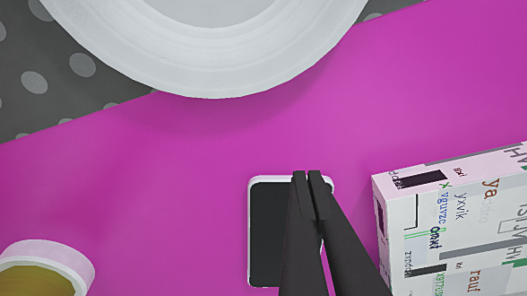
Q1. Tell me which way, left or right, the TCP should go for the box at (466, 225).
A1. Right

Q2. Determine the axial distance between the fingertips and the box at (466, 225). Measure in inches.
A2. 2.8 in

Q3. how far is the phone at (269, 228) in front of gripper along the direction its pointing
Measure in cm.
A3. 9.2 cm

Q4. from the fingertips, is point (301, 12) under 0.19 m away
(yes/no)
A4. Yes

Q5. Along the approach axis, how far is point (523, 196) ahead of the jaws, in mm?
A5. 71 mm

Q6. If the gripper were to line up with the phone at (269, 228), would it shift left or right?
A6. Left

